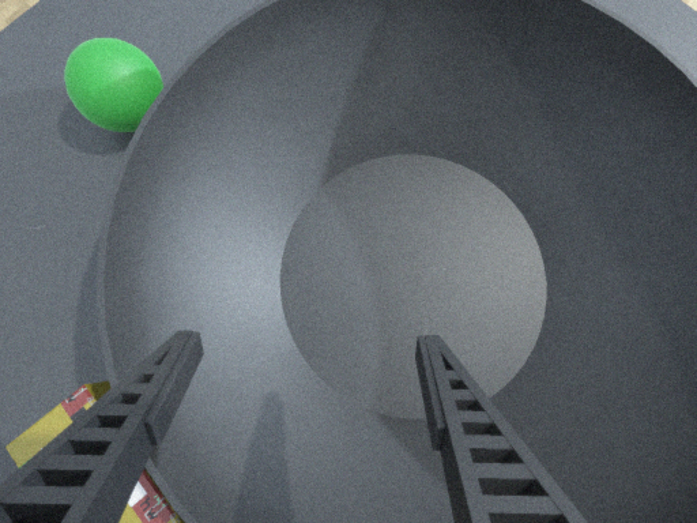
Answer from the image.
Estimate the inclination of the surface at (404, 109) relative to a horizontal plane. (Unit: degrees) 45
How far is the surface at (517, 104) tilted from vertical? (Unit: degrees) 42
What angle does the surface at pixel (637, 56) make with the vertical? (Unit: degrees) 12
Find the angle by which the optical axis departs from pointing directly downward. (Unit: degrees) 12
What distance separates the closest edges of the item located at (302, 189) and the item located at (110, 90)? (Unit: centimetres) 4.8
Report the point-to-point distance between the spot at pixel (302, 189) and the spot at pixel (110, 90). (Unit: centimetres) 9.6
